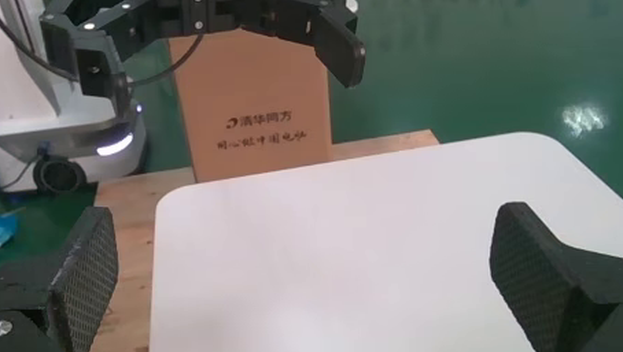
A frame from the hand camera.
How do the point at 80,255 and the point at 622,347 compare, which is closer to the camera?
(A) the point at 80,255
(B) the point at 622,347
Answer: (B) the point at 622,347
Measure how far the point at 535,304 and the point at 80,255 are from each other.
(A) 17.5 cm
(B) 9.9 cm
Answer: (B) 9.9 cm
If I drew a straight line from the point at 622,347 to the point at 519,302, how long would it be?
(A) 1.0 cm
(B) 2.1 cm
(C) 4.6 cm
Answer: (C) 4.6 cm
